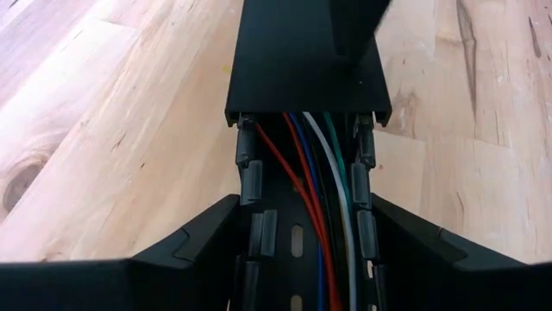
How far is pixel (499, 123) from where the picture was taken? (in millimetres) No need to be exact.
The camera is 143 mm from pixel (499, 123).

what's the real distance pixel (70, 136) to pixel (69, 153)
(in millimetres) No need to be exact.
I'd say 10 mm.

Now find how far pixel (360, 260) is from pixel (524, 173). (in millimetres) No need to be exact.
107 mm or so.

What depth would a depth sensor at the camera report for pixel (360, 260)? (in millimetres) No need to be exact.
Roughly 81 mm from the viewpoint.

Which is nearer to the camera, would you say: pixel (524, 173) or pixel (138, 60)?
Pixel (524, 173) is closer to the camera.

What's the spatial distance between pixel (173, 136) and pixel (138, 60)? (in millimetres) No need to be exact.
Estimated: 58 mm.

